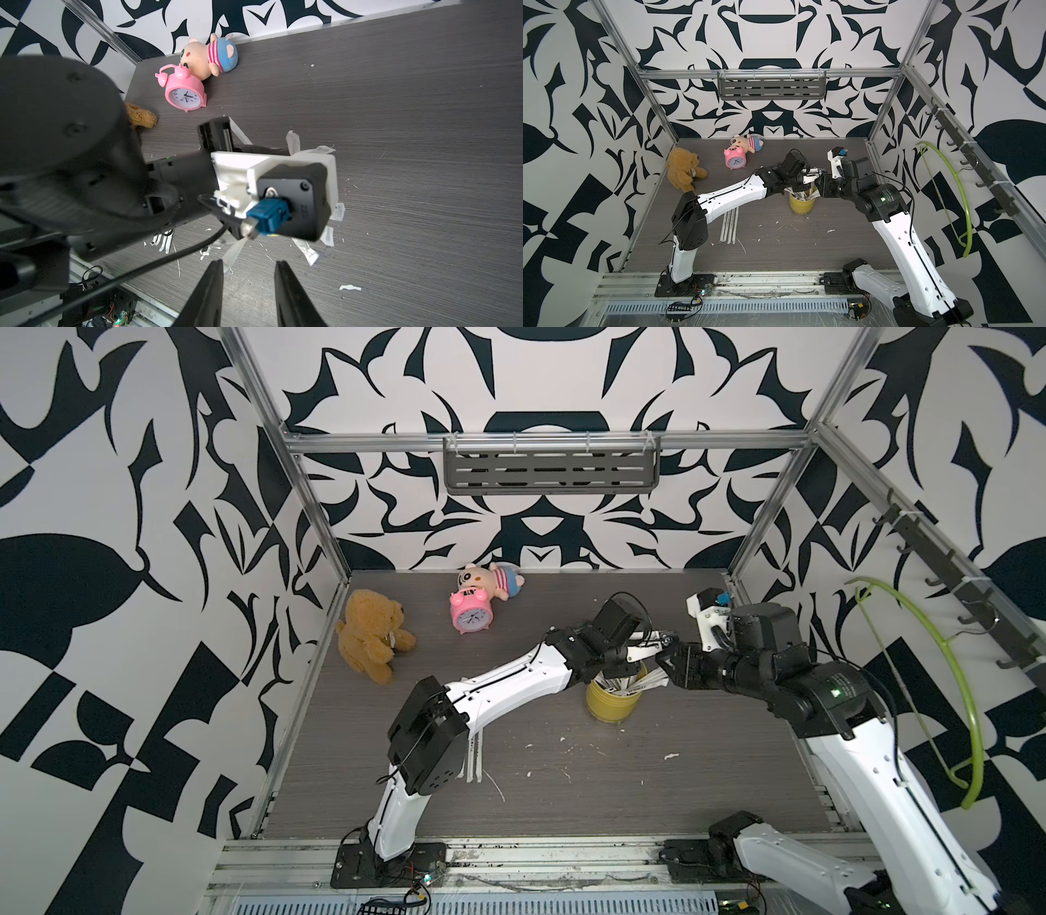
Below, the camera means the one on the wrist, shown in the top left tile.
Width-wise, the pink alarm clock at pixel x=185, y=95 comes in at 10 centimetres.
